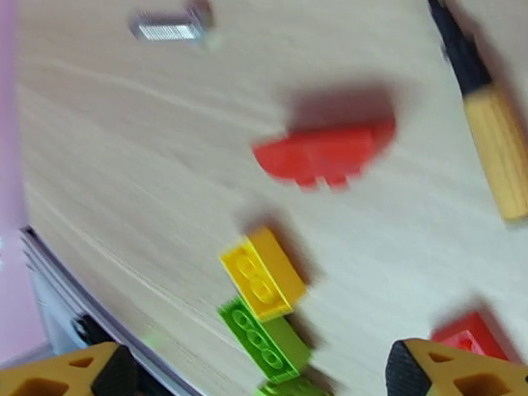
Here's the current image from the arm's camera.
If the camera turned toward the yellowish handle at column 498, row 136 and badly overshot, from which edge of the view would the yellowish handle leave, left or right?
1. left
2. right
1. left
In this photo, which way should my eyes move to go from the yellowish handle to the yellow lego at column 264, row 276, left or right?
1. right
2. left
2. left
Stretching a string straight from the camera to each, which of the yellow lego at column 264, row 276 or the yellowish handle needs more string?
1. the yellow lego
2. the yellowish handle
1. the yellow lego
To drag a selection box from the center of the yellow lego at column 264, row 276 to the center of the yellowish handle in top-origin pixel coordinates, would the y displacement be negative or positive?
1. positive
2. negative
2. negative
